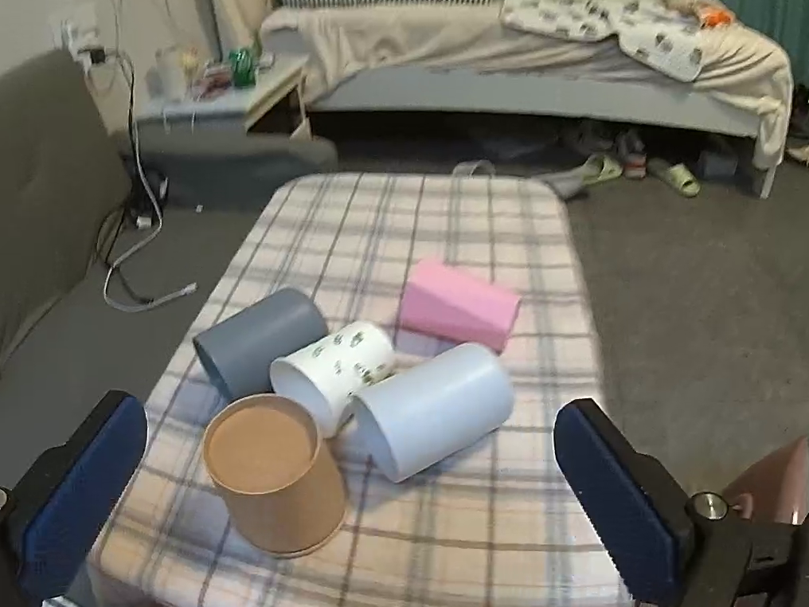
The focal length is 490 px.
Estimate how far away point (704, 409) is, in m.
0.837
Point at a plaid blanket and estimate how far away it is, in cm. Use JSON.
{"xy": [474, 563], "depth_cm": 27.0}
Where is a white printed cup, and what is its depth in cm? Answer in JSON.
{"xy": [328, 373], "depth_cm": 34.5}
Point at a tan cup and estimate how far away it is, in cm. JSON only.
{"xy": [266, 456], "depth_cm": 27.3}
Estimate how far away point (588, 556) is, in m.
0.256
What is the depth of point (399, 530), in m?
0.298
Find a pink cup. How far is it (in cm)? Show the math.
Pixel: (452, 304)
Edge pixels: (405, 290), (514, 320)
Apparent size = sqrt((514 - 405)^2 + (320 - 290)^2) = 113 px
Real size ≈ 9.7 cm
Distance = focal length * real size / apparent size = 490 * 9.7 / 113 = 42.1 cm
